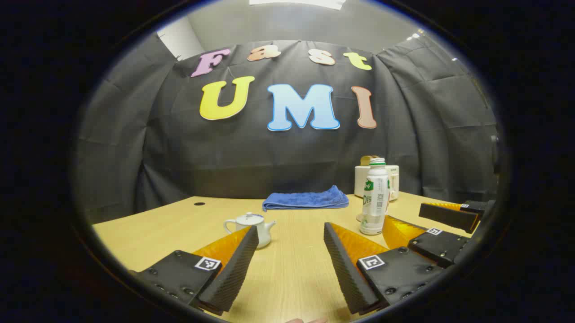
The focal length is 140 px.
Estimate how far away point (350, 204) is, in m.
0.553
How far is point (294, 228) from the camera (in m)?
0.382
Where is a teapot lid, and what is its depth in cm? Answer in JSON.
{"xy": [250, 219], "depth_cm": 28.7}
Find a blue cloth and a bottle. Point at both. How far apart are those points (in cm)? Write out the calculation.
Blue cloth: at (330, 198), depth ≈ 56.4 cm
Bottle: at (376, 189), depth ≈ 27.2 cm
Difference in the image plane ≈ 10.0 cm
Depth difference = 56.4 − 27.2 = 29.2 cm
Straight-line distance = √(difference in the image plane² + depth difference²) = √(10.0² + 29.2²) = 30.9 cm
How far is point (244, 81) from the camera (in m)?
0.713
